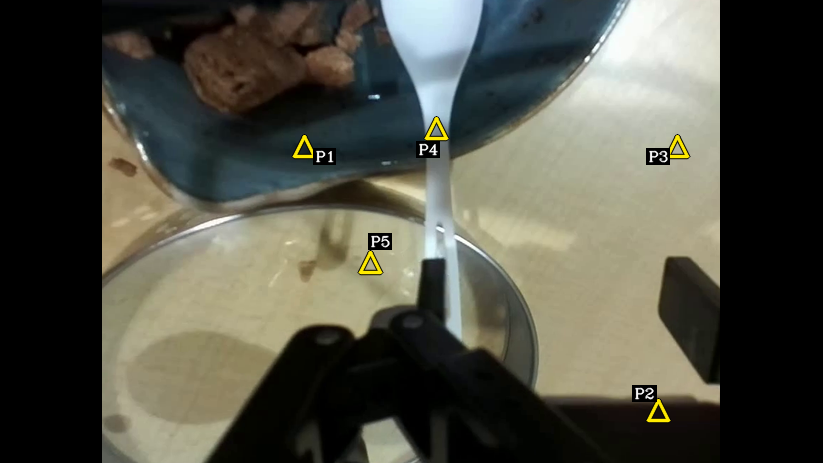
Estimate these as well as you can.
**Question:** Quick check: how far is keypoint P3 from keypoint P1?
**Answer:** From keypoint P3 to keypoint P1 it is 176mm.

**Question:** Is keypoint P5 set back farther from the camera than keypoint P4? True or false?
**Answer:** True

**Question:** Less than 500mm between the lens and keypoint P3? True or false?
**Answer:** True

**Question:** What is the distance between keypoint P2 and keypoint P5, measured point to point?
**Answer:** Between keypoint P2 and keypoint P5, the distance is 162mm.

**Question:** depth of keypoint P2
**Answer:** Along the camera's viewing axis, keypoint P2 is 90mm out.

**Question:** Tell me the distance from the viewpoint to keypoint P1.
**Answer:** The scene depth at keypoint P1 is 176mm.

